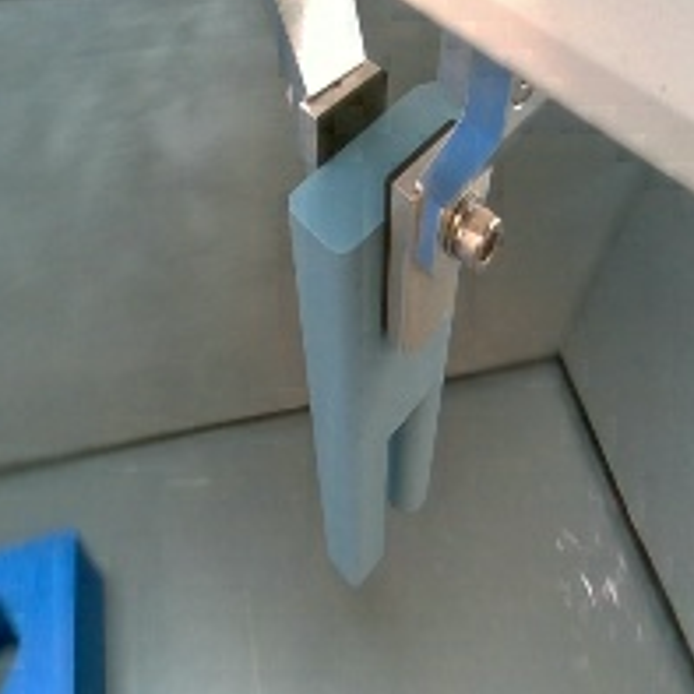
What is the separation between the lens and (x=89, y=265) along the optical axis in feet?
1.13

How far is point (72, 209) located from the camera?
1.109 ft

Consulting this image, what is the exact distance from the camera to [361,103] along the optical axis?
0.471 ft

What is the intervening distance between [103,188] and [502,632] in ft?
1.03

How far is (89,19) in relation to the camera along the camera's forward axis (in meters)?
0.33

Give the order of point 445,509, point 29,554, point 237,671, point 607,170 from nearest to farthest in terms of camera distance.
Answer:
point 29,554 → point 237,671 → point 445,509 → point 607,170

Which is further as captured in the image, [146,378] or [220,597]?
[146,378]

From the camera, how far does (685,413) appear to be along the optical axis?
348 mm

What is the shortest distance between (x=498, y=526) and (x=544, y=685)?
3.01 inches

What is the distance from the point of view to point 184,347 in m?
0.36

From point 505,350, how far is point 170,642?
271mm

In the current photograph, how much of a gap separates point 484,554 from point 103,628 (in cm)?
23.0

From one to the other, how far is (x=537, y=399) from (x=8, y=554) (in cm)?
34.4

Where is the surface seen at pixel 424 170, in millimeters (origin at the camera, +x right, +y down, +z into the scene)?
(18, -30, 129)

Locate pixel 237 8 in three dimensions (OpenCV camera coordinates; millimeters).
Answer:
(-67, -155, 344)

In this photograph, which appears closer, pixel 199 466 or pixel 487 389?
pixel 199 466

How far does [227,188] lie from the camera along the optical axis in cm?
35.4

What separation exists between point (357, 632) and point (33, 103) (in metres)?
0.30

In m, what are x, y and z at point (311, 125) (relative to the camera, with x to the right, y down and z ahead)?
(-0.009, -0.041, 0.138)

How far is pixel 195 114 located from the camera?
1.134 feet

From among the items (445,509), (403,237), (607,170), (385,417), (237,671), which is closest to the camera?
(403,237)

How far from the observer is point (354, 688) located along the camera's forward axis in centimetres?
30.1

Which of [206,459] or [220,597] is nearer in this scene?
[220,597]
